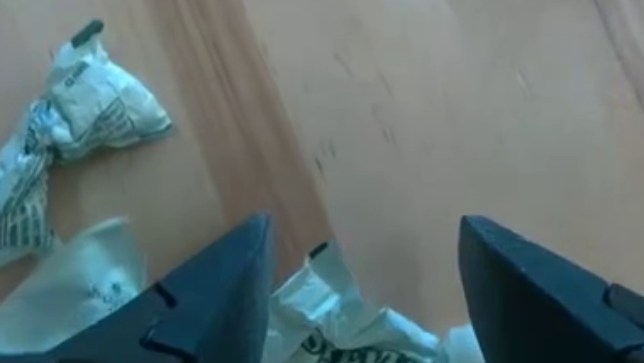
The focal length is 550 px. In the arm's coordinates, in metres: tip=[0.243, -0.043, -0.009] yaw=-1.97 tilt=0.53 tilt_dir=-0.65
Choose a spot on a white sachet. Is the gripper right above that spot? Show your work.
White sachet: pixel (97, 111)
Where the gripper would land: (371, 245)
Error right in the picture ~ -0.051 m
Error up in the picture ~ 0.023 m
Picture right, in the arm's axes = (cos(yaw), sin(yaw)) = (cos(-1.97), sin(-1.97)) = (-0.389, -0.921)
Picture up, in the arm's axes = (-sin(yaw), cos(yaw)) = (0.921, -0.389)
Move = error right * picture right + error up * picture up = -0.051 * (-0.389, -0.921) + 0.023 * (0.921, -0.389) = (0.041, 0.038) m
New position = tip + move = (0.243, -0.043) + (0.041, 0.038) = (0.284, -0.005) m
Distance to move = sqrt(0.041**2 + 0.038**2) = 0.056 m
Lined up (within 0.02 m)? 0.056 >= 0.02, so no
